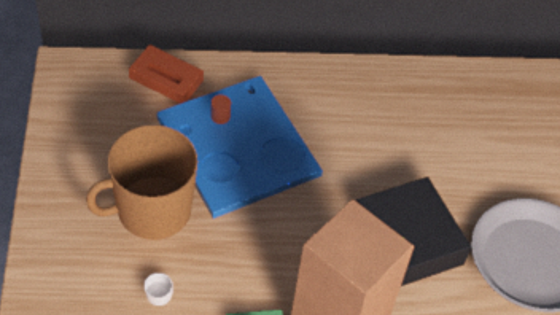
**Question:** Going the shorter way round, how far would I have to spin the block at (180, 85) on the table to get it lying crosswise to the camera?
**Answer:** Roughly 29 degrees.

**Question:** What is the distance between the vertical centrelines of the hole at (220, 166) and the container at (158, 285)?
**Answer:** Roughly 0.177 m.

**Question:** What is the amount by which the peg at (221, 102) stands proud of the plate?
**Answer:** Roughly 0.028 m.

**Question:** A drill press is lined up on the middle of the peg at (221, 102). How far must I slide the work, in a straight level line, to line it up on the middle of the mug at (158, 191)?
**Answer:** Roughly 0.148 m.

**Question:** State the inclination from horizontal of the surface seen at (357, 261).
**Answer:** Roughly 0 degrees.

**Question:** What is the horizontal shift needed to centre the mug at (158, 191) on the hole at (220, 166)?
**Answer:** Roughly 0.092 m.

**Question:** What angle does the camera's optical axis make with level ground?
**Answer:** Roughly 54 degrees.

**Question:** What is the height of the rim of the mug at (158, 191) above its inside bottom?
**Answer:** Roughly 0.092 m.

